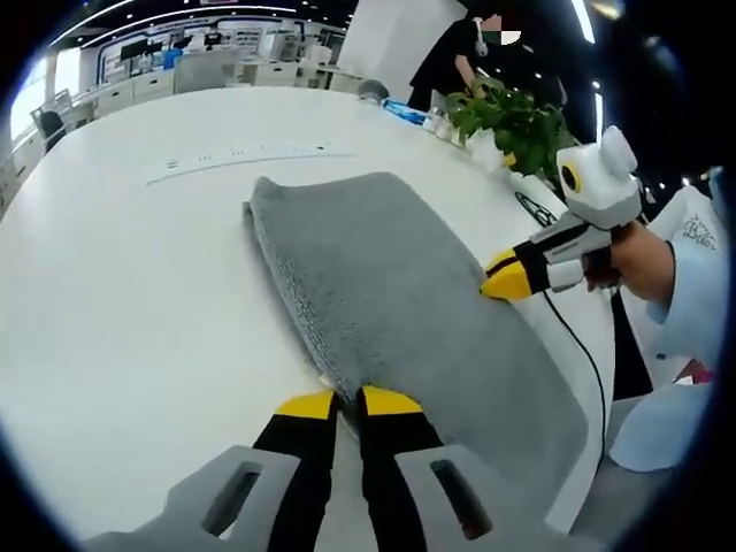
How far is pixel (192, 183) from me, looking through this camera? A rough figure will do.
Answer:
19 centimeters
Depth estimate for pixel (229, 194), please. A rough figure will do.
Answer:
19 centimeters
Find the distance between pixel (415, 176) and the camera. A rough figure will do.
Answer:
34 centimeters
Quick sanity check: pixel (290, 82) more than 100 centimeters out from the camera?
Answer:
yes
